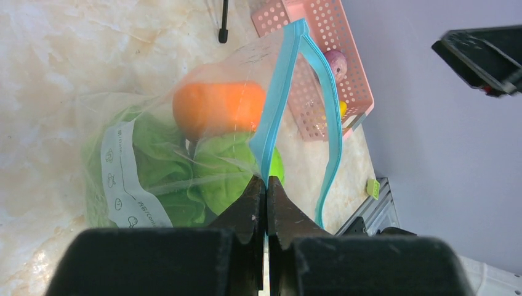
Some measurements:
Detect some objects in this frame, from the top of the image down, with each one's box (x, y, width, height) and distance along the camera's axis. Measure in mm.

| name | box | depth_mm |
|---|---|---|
| pink plastic basket | [252, 0, 122, 141] | 601 |
| small yellow-green block | [366, 179, 14, 21] | 730 |

